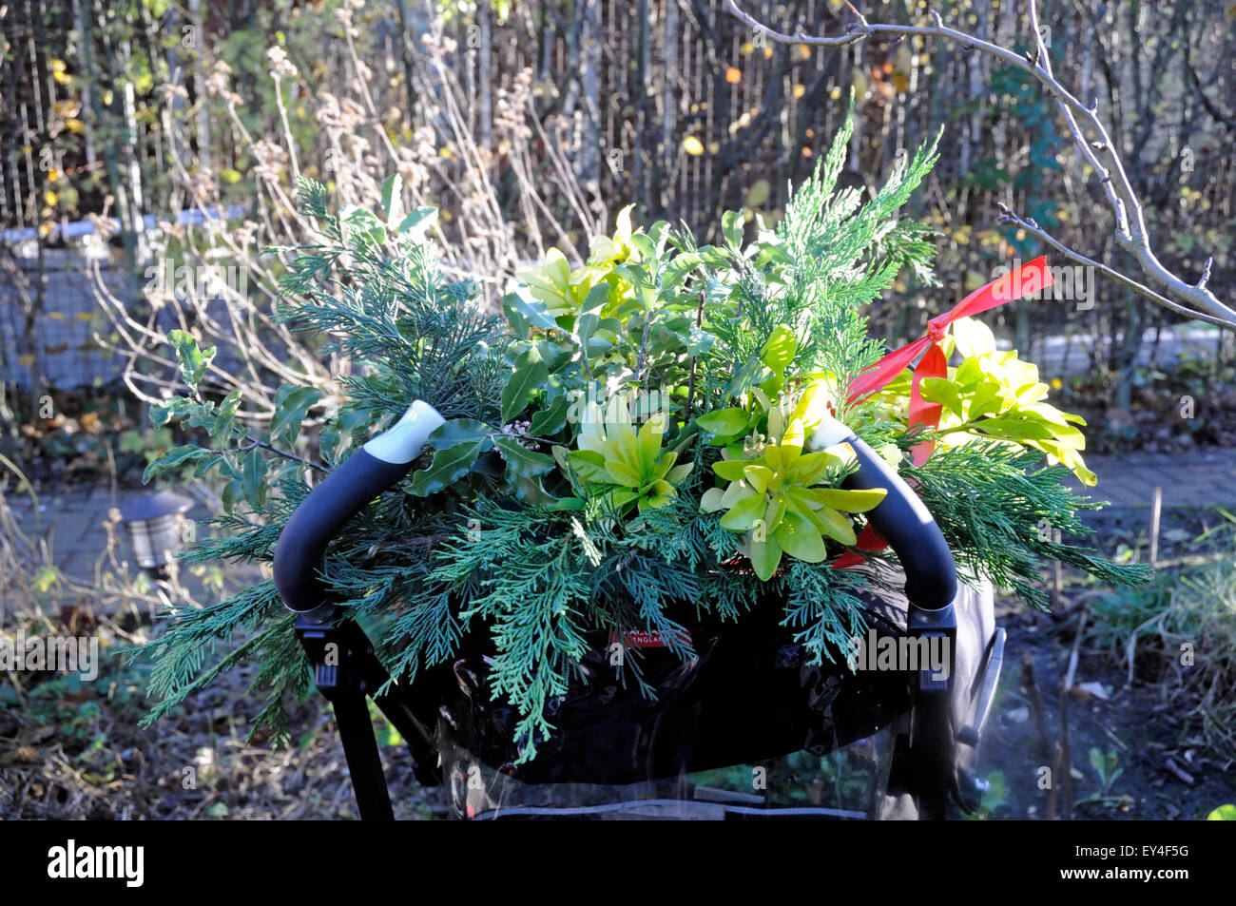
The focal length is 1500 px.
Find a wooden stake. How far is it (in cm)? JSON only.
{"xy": [1156, 522], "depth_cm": 250.1}
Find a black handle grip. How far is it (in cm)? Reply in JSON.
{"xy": [906, 530], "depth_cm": 100.0}
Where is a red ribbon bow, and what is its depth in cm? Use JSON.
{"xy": [936, 366], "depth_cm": 108.7}
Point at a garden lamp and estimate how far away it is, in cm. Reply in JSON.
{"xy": [156, 530], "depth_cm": 243.1}
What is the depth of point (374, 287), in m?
1.140
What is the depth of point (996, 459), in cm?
107.4
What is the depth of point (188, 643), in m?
1.122
